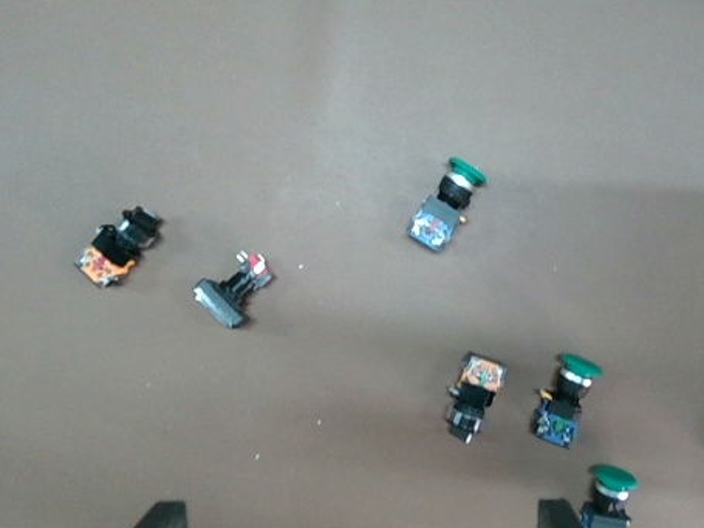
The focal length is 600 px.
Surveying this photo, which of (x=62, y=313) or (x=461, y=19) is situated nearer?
(x=461, y=19)

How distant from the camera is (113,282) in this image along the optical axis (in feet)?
1.885

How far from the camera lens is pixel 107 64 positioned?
1.871ft

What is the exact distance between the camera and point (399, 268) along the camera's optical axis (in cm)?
55.0

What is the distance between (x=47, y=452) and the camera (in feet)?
1.926

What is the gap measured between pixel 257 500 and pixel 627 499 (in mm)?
354

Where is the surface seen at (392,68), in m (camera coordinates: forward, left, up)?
(0.547, -0.037, 0.174)

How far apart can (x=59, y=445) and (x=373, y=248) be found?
14.03 inches

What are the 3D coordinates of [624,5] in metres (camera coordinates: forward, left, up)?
(0.527, -0.243, 0.230)

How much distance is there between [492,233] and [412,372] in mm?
149

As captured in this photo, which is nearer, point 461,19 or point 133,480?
point 461,19

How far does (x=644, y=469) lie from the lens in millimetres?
534

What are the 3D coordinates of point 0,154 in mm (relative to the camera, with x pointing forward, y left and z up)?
(582, 322, 100)

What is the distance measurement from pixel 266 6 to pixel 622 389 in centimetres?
47.7

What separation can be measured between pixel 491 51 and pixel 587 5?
9.4cm

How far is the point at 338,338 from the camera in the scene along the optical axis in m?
0.557

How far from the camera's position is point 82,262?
550mm

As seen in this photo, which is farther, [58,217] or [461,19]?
[58,217]

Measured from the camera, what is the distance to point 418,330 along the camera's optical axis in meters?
0.550

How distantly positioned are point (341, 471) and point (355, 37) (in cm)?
39.9

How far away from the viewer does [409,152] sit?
0.547 metres
